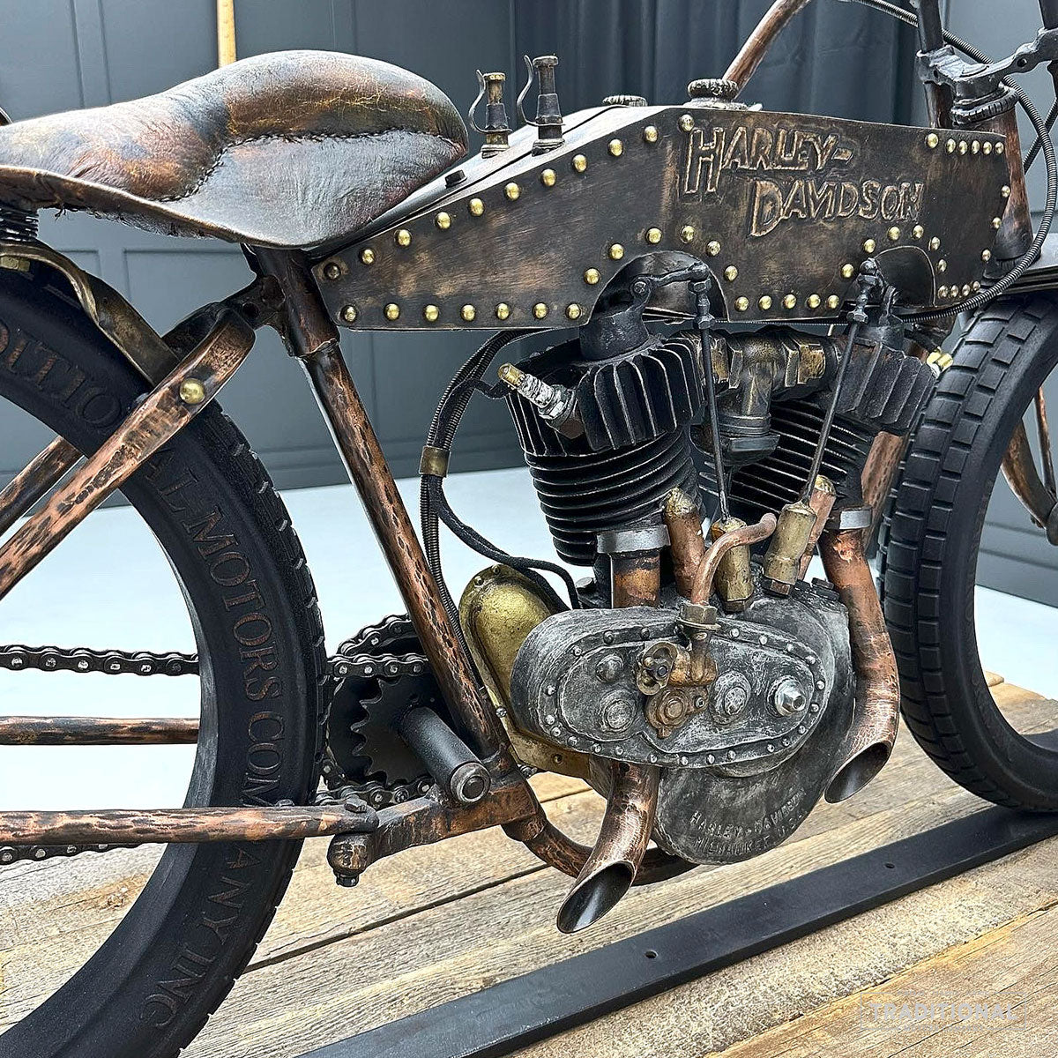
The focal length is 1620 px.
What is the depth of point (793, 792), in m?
1.46
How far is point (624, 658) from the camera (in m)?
1.34
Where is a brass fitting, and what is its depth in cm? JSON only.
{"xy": [787, 547], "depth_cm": 144.1}
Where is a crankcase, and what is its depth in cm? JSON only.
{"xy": [724, 712], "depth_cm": 137.7}
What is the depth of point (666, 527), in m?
1.39
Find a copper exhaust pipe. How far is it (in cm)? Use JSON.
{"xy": [621, 786], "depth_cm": 139.3}
